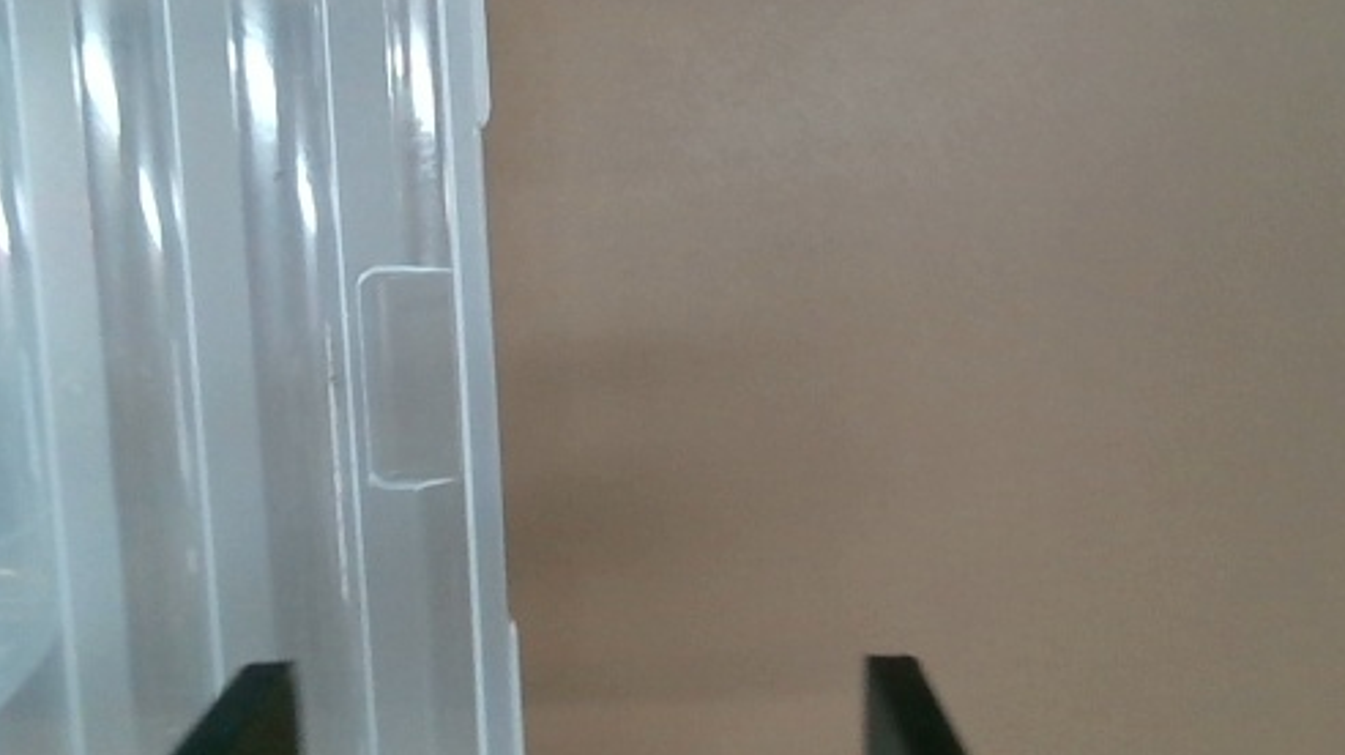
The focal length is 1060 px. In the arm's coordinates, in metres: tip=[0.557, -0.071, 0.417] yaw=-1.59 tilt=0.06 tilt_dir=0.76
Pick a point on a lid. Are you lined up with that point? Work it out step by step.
Lid: pixel (132, 315)
Going straight down, the gripper lands at: (655, 352)
Gap right in the picture ~ -0.234 m
Gap up in the picture ~ 0.032 m
Picture right, in the arm's axes = (cos(yaw), sin(yaw)) = (cos(-1.59), sin(-1.59)) = (-0.019, -1.000)
Picture up, in the arm's axes = (-sin(yaw), cos(yaw)) = (1.000, -0.019)
Move = gap right * picture right + gap up * picture up = -0.234 * (-0.019, -1.000) + 0.032 * (1.000, -0.019) = (0.036, 0.233) m
New position = tip + move = (0.557, -0.071) + (0.036, 0.233) = (0.593, 0.162) m
Length of the move = sqrt(0.036**2 + 0.233**2) = 0.236 m
Lined up (within 0.02 m)? 0.236 >= 0.02, so no
